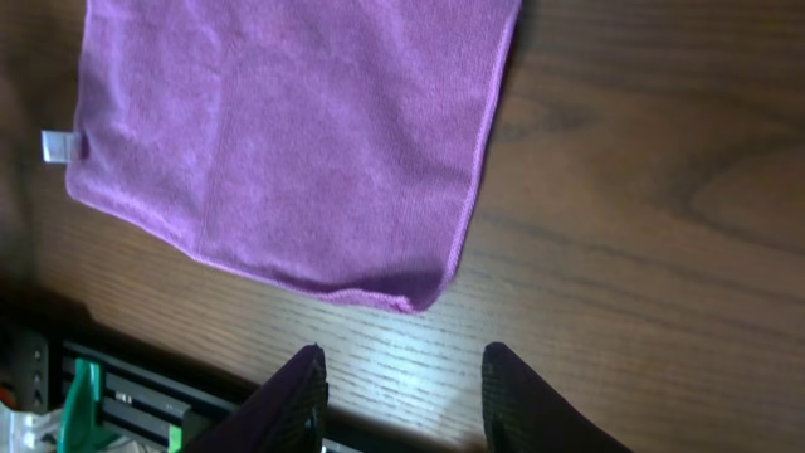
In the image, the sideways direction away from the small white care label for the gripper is right.
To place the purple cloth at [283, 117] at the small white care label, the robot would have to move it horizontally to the left in the image.
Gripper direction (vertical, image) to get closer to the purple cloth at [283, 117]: up.
